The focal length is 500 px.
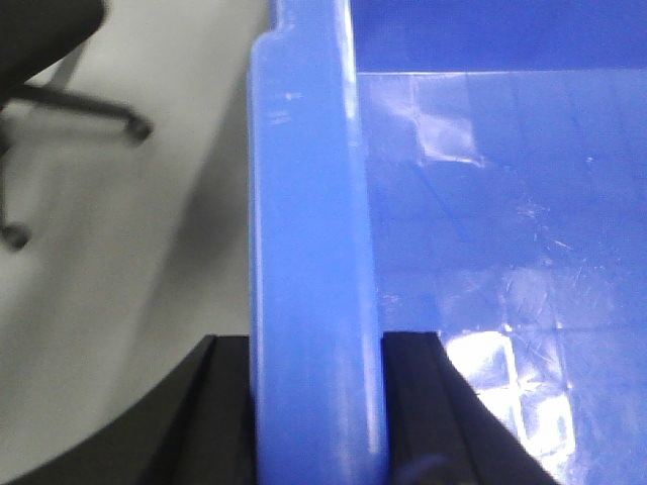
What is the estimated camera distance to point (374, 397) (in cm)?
8.5

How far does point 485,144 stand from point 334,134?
203 mm

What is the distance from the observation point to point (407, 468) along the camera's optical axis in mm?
74

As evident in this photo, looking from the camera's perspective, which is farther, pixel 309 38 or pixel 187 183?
pixel 187 183

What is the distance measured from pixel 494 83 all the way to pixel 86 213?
103.8cm

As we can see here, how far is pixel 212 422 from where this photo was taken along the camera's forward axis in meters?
0.082

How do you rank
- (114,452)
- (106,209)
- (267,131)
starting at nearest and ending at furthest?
(114,452), (267,131), (106,209)

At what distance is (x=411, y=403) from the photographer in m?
0.084

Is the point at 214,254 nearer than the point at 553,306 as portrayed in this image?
No

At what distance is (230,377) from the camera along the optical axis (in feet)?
0.302

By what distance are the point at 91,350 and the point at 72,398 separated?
0.395 feet

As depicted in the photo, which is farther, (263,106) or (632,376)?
(632,376)

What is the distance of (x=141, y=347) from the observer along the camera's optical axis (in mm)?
1053

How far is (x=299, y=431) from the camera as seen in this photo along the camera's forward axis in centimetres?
8.5

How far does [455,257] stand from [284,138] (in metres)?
0.185

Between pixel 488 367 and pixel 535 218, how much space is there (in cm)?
8.5

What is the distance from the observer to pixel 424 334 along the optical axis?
101 mm

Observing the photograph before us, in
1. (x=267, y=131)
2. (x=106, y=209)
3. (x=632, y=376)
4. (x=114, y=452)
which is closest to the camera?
(x=114, y=452)

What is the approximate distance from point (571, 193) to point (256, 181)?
23.8 centimetres

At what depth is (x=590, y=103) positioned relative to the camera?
0.296 m

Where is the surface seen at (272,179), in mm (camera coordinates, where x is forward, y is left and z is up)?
(100, 8, 9)

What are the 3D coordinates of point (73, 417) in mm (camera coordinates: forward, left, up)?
(1123, 532, -436)

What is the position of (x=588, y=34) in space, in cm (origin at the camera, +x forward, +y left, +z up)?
(27.0, -14.7, 10.0)
